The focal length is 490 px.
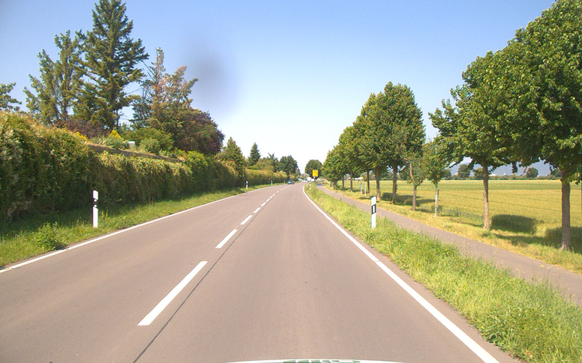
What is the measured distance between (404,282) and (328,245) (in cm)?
426

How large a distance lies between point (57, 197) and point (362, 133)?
4311 centimetres

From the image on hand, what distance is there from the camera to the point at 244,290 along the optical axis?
6795 mm

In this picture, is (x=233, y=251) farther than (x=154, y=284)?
Yes

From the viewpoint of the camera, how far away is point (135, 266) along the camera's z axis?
8555mm

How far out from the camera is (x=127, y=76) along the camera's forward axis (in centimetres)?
4069

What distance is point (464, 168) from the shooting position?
2573 centimetres

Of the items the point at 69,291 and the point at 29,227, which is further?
the point at 29,227

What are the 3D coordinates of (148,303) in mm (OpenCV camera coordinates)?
(-1796, 1460, 5982)

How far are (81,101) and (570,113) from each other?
113 feet

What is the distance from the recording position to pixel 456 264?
7913mm

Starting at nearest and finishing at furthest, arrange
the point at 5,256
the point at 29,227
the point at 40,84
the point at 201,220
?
the point at 5,256
the point at 29,227
the point at 201,220
the point at 40,84

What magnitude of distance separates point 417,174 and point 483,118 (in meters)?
21.1

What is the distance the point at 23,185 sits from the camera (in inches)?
523

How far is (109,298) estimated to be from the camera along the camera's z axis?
6402mm

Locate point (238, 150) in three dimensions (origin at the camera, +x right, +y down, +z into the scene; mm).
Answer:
(-8089, -3744, 68539)

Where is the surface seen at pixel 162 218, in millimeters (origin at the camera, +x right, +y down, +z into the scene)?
(-5188, 1478, 18983)

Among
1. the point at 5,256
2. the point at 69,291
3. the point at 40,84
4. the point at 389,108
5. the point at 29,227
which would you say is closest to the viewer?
the point at 69,291

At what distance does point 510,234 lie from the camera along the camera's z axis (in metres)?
23.3

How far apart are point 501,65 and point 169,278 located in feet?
46.4

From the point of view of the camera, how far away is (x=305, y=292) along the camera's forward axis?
6.72m

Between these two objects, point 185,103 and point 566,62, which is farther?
point 185,103

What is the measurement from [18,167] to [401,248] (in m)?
10.0
